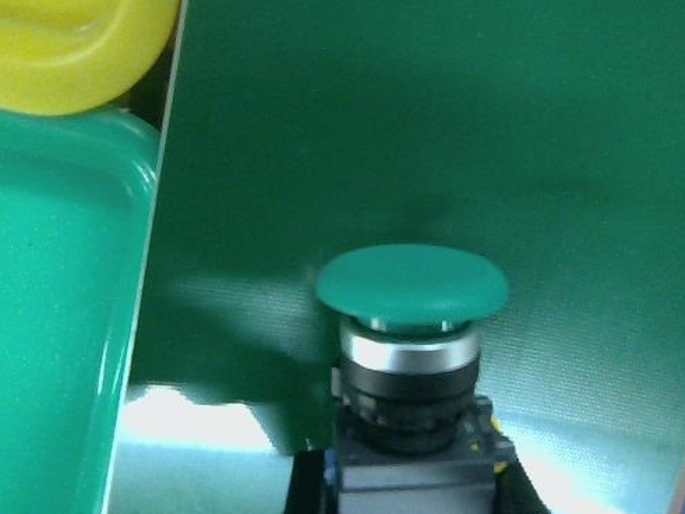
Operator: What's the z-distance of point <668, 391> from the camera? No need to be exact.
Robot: 0.17 m.
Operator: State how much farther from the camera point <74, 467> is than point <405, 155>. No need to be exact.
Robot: 0.08 m.
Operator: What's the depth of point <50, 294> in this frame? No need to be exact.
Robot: 0.22 m.
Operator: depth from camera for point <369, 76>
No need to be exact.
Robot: 0.15 m.
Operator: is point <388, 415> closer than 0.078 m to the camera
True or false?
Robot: False.
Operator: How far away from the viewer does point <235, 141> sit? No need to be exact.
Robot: 0.15 m.
